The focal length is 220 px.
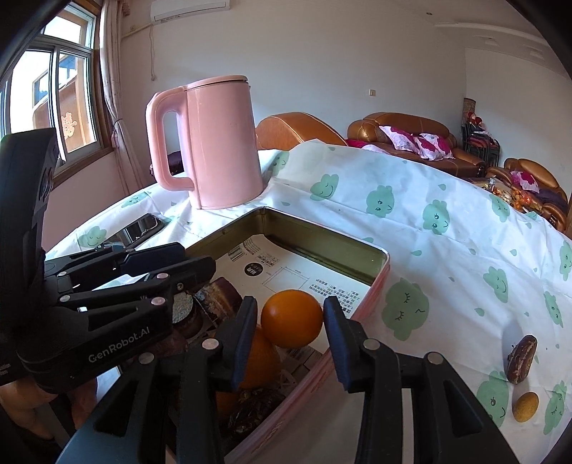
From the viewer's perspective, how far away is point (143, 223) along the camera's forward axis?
1.010 ft

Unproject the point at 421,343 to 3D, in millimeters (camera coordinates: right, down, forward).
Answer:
(106, 78, 139)

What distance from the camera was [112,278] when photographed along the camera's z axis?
0.405 feet

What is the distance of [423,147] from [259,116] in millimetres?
1888

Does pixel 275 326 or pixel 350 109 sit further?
pixel 350 109

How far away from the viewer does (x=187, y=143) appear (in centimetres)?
28.5

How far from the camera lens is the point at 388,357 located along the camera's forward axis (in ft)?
0.21

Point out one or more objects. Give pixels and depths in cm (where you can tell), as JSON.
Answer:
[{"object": "small yellow fruit", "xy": [525, 410]}, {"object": "dark date", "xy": [522, 359]}, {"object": "pink-walled metal tin", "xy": [375, 286], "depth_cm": 13.9}, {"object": "orange", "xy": [291, 318], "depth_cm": 10.3}, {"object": "pink kettle", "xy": [214, 143], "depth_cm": 29.2}]

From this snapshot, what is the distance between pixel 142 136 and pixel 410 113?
135.11 inches

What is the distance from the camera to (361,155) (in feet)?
1.16

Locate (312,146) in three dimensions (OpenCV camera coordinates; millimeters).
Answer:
(47, -190, 387)

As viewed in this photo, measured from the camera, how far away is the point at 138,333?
66 millimetres

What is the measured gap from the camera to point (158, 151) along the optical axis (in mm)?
253

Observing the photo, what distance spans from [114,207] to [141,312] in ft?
1.30

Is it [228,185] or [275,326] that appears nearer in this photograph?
[275,326]

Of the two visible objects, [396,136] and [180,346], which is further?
[396,136]

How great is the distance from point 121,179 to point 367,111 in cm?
286.8

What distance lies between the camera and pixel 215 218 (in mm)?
310
